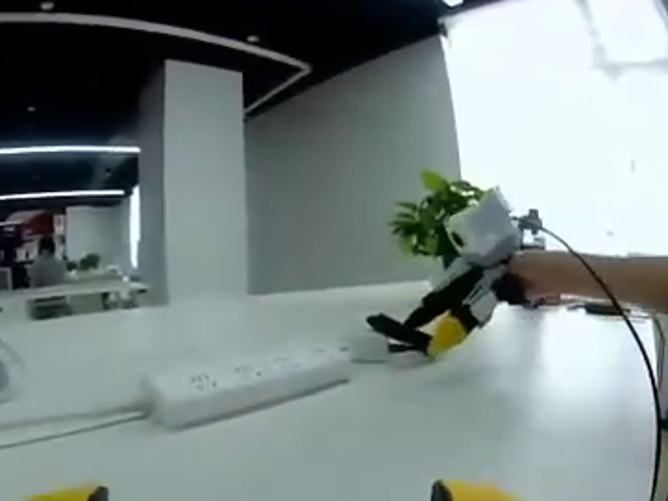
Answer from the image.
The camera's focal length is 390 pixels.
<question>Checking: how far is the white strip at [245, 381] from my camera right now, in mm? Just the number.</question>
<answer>319</answer>
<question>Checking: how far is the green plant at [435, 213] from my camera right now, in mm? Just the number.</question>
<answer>1075</answer>
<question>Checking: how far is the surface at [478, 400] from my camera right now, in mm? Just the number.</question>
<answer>326</answer>
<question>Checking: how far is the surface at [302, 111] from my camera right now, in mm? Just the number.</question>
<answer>3554</answer>
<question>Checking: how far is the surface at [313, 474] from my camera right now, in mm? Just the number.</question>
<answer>209</answer>
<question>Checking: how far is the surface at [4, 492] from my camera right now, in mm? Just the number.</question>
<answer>135</answer>
